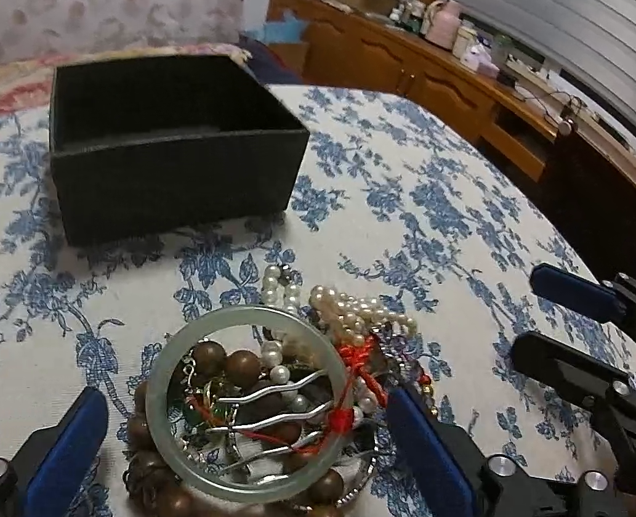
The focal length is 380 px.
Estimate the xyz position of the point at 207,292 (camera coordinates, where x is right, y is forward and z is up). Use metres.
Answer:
(-0.052, 0.172, -0.016)

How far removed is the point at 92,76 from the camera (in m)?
0.203

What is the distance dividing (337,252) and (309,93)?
0.238 metres

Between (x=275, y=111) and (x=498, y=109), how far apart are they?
1284 mm

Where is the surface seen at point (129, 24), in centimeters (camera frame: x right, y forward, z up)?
(-92.8, 156.2, 128.2)

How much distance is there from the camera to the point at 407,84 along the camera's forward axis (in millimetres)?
1440

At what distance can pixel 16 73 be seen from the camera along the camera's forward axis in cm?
84.5

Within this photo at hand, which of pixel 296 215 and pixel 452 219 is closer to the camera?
pixel 296 215

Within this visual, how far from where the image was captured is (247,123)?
242 millimetres

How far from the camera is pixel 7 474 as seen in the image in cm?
4.8

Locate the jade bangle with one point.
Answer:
[242,403]

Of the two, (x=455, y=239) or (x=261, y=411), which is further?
(x=455, y=239)

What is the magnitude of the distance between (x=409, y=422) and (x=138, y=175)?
0.482 feet

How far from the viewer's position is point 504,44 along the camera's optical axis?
1.344 m

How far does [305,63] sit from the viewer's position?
1.854 meters

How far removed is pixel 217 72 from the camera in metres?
0.255

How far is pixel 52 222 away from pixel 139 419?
12.7cm

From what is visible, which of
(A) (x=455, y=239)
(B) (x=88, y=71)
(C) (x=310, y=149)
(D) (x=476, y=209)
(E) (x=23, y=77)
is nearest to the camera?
(B) (x=88, y=71)
